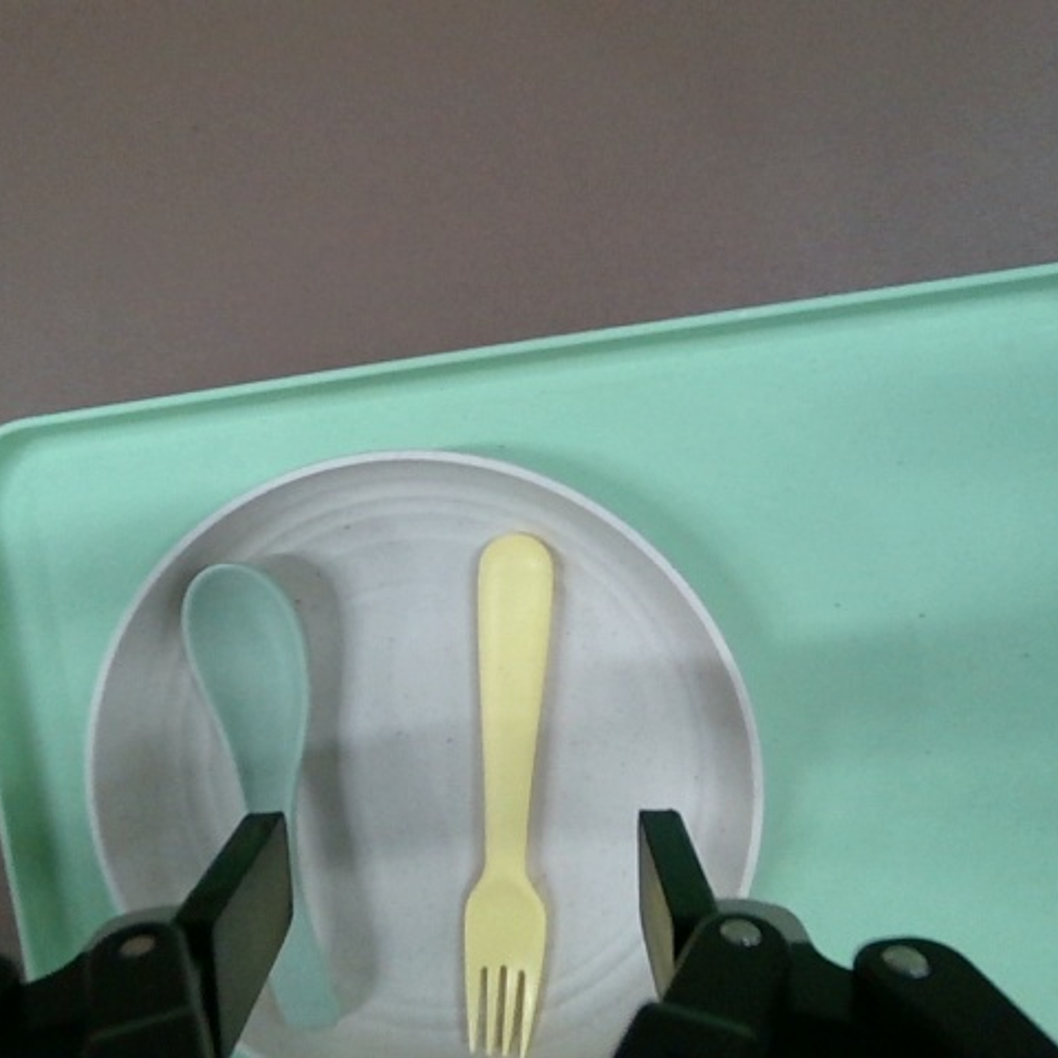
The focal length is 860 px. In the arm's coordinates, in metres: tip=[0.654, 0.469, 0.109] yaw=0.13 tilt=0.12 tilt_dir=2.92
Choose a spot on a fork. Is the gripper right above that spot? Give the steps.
Fork: pixel (505, 915)
Spot straight below the gripper: (516, 706)
Gap right in the picture ≈ -0.005 m
Gap up in the picture ≈ -0.066 m
Picture right, in the arm's axes = (cos(yaw), sin(yaw)) = (cos(0.13), sin(0.13)) = (0.992, 0.130)
Picture up, in the arm's axes = (-sin(yaw), cos(yaw)) = (-0.130, 0.992)
Move = gap right × picture right + gap up × picture up = -0.005 × (0.992, 0.130) + (-0.066) × (-0.130, 0.992) = (0.004, -0.066) m
New position = tip + move = (0.654, 0.469) + (0.004, -0.066) = (0.658, 0.403) m
Length of the move = √(0.004² + (-0.066)²) = 0.066 m
Lined up (within 0.02 m)? 0.066 ≥ 0.02, so no
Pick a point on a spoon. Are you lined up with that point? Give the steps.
Spoon: pixel (245, 649)
Spot straight below the gripper: (516, 706)
Gap right in the picture ≈ -0.079 m
Gap up in the picture ≈ 0.019 m
Picture right, in the arm's axes = (cos(yaw), sin(yaw)) = (cos(0.13), sin(0.13)) = (0.992, 0.130)
Picture up, in the arm's axes = (-sin(yaw), cos(yaw)) = (-0.130, 0.992)
Move = gap right × picture right + gap up × picture up = -0.079 × (0.992, 0.130) + 0.019 × (-0.130, 0.992) = (-0.081, 0.009) m
New position = tip + move = (0.654, 0.469) + (-0.081, 0.009) = (0.573, 0.478) m
Length of the move = √((-0.081)² + 0.009²) = 0.081 m
Lined up (within 0.02 m)? 0.081 ≥ 0.02, so no
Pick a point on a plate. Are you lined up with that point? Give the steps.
Plate: pixel (373, 538)
Spot straight below the gripper: (516, 706)
Gap right in the picture ≈ -0.044 m
Gap up in the picture ≈ 0.051 m
Picture right, in the arm's axes = (cos(yaw), sin(yaw)) = (cos(0.13), sin(0.13)) = (0.992, 0.130)
Picture up, in the arm's axes = (-sin(yaw), cos(yaw)) = (-0.130, 0.992)
Move = gap right × picture right + gap up × picture up = -0.044 × (0.992, 0.130) + 0.051 × (-0.130, 0.992) = (-0.050, 0.045) m
New position = tip + move = (0.654, 0.469) + (-0.050, 0.045) = (0.604, 0.514) m
Length of the move = √((-0.050)² + 0.045²) = 0.067 m
Lined up (within 0.02 m)? 0.067 ≥ 0.02, so no
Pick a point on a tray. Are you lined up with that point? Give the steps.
Tray: pixel (933, 497)
Spot straight below the gripper: (516, 706)
Gap right in the picture ≈ 0.124 m
Gap up in the picture ≈ 0.062 m
Picture right, in the arm's axes = (cos(yaw), sin(yaw)) = (cos(0.13), sin(0.13)) = (0.992, 0.130)
Picture up, in the arm's axes = (-sin(yaw), cos(yaw)) = (-0.130, 0.992)
Move = gap right × picture right + gap up × picture up = 0.124 × (0.992, 0.130) + 0.062 × (-0.130, 0.992) = (0.115, 0.078) m
New position = tip + move = (0.654, 0.469) + (0.115, 0.078) = (0.769, 0.547) m
Length of the move = √(0.115² + 0.078²) = 0.139 m
Lined up (within 0.02 m)? 0.139 ≥ 0.02, so no
